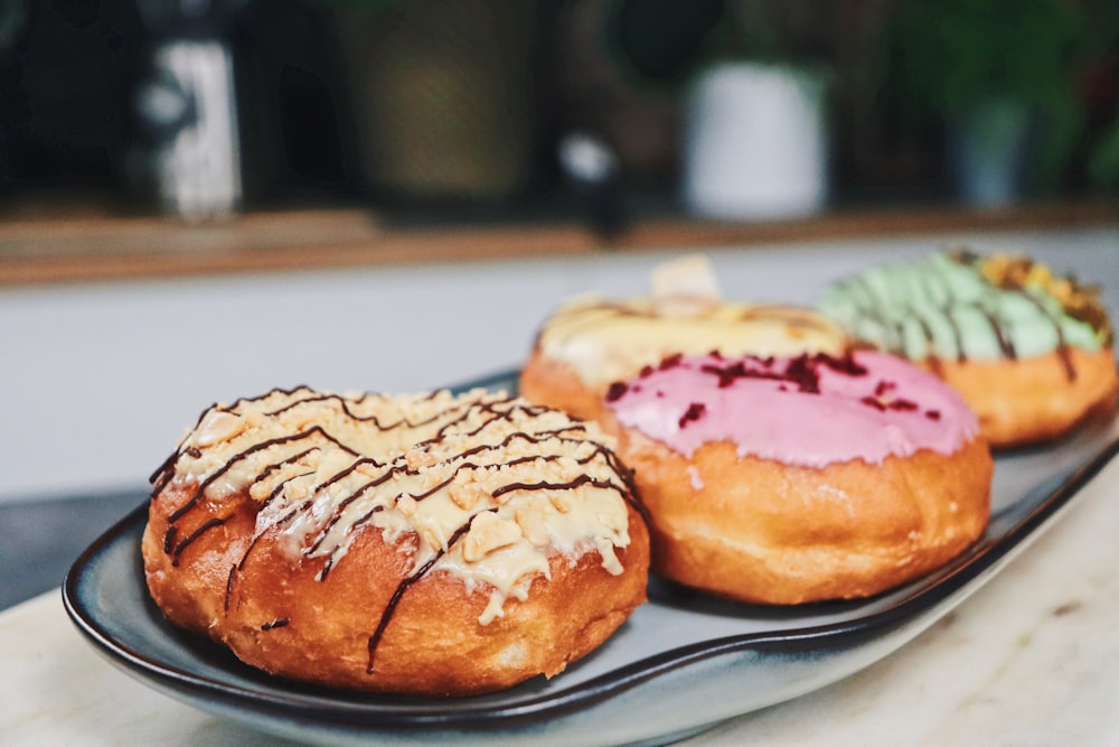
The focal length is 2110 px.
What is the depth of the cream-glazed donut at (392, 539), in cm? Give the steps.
Edge pixels: (143, 536), (648, 546)
Physical size ≈ 10.3 cm
Size in the image = sqrt((648 - 143)^2 + (546 - 536)^2) = 505 px
Depth = focal length * physical size / size in the image = 2110 * 10.3 / 505 = 43.0 cm
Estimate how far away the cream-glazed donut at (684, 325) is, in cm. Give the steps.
Edge pixels: (518, 391), (812, 310)
Physical size ≈ 8.2 cm
Size in the image = sqrt((812 - 518)^2 + (391 - 310)^2) = 305 px
Depth = focal length * physical size / size in the image = 2110 * 8.2 / 305 = 56.7 cm
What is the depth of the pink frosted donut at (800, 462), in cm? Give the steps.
Edge pixels: (624, 462), (993, 458)
Physical size ≈ 8.4 cm
Size in the image = sqrt((993 - 624)^2 + (462 - 458)^2) = 369 px
Depth = focal length * physical size / size in the image = 2110 * 8.4 / 369 = 48.0 cm
